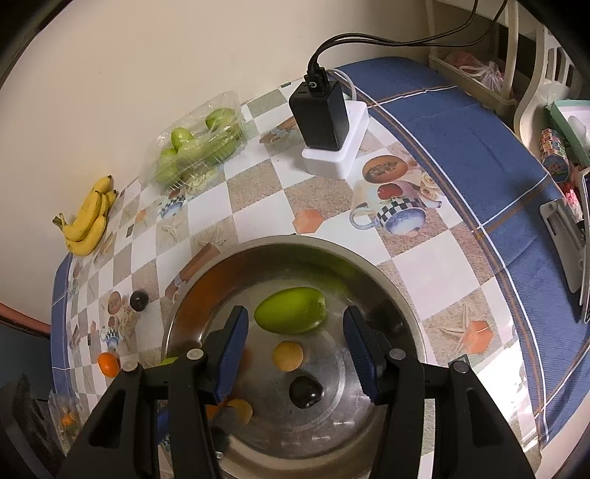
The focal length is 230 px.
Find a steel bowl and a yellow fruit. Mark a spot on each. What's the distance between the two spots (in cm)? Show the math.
Steel bowl: pixel (390, 294), depth ≈ 14.6 cm
Yellow fruit: pixel (288, 355), depth ≈ 16.3 cm
Difference across the image ≈ 8.8 cm
Depth difference = 16.3 − 14.6 = 1.7 cm
Distance = √(difference across the image² + depth difference²) = √(8.8² + 1.7²) = 9.0 cm
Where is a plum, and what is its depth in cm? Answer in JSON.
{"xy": [305, 391], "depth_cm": 14.7}
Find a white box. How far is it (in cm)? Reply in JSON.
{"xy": [330, 161], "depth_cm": 21.1}
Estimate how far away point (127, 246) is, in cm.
31.4
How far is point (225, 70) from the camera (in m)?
0.294
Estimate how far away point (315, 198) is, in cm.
23.2
